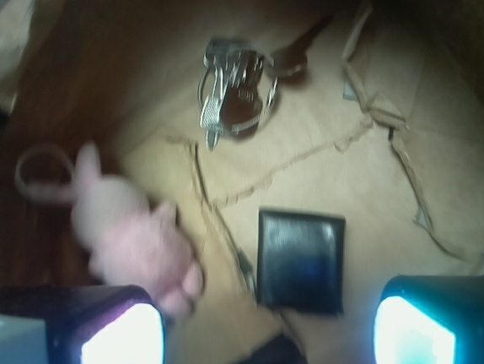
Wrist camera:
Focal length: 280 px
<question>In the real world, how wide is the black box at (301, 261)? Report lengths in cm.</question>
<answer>Probably around 4.2 cm.</answer>
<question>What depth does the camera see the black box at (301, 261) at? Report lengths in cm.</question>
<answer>Maybe 13.6 cm.</answer>
